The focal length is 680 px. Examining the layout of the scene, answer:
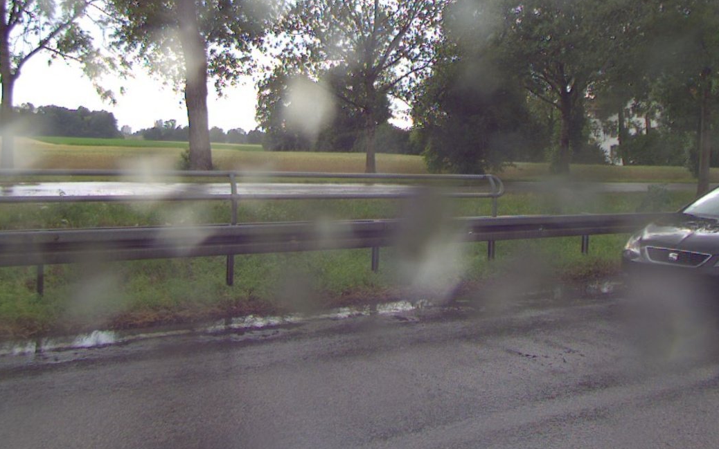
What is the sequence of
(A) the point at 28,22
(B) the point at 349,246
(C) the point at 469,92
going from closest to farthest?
(B) the point at 349,246 → (A) the point at 28,22 → (C) the point at 469,92

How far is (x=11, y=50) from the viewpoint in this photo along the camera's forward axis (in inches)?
903

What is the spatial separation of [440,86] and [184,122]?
13.4 metres

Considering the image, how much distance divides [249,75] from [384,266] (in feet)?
63.4

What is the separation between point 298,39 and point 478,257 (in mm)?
22263

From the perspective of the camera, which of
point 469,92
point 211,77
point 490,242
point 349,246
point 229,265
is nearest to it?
point 229,265

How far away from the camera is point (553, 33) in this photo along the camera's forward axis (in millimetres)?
34231

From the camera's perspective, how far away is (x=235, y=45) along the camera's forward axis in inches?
973

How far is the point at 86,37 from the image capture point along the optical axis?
68.5 ft

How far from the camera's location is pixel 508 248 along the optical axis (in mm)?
11290

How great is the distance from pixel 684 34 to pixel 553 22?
9.89 m

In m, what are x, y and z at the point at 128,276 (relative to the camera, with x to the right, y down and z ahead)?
(-2.54, 0.55, 7.44)

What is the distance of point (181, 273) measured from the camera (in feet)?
27.5

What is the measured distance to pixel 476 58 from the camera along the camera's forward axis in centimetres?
2933

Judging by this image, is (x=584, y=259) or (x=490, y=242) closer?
(x=584, y=259)

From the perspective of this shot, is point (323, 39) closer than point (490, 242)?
No

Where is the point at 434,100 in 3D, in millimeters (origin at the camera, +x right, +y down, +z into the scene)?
(3772, -6045, 34293)

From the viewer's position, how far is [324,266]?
8492 millimetres

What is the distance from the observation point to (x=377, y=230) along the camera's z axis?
327 inches

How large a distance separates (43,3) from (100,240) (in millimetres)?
16908

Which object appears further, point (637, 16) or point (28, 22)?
point (637, 16)

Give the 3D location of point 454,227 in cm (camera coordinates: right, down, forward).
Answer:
(122, 3, 899)

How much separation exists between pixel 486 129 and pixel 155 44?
16059 millimetres
